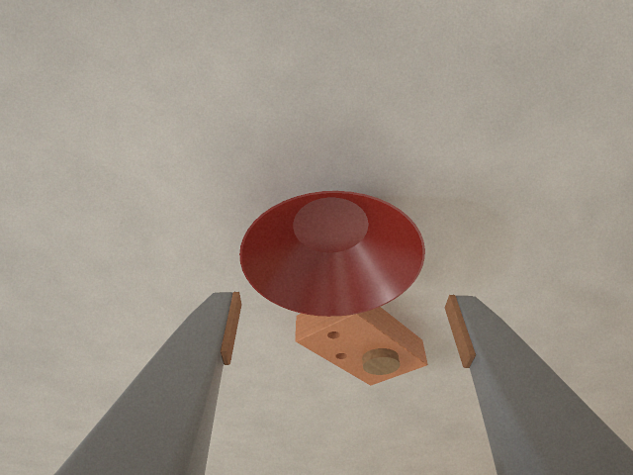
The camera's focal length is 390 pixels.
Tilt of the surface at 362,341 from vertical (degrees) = 90
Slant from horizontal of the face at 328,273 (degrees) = 47
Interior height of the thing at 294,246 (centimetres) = 3
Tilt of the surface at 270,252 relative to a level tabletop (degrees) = 48
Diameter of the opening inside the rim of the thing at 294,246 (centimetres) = 9
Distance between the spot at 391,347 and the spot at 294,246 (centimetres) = 11
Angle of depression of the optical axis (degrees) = 46
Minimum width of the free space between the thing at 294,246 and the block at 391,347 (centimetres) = 2
